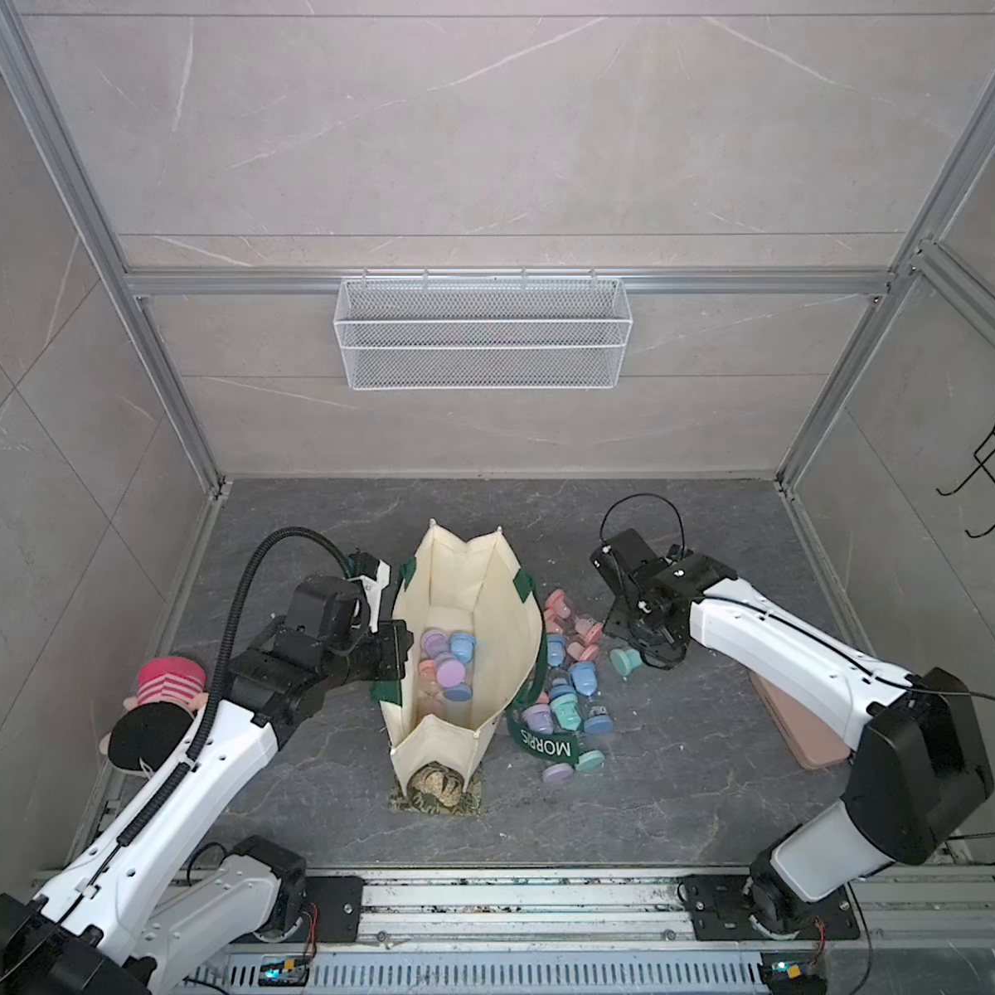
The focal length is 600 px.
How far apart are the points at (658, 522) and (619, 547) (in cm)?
52.0
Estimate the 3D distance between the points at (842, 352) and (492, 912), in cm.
104.8
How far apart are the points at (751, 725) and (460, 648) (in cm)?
45.5
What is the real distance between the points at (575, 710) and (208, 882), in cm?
51.8
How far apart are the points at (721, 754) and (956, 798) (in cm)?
44.7
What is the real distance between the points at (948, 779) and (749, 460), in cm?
90.1
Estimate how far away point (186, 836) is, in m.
0.452
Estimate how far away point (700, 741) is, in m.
0.896
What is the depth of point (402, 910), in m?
0.767
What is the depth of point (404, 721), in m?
0.710
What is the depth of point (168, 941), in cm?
49.3
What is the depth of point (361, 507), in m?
1.180
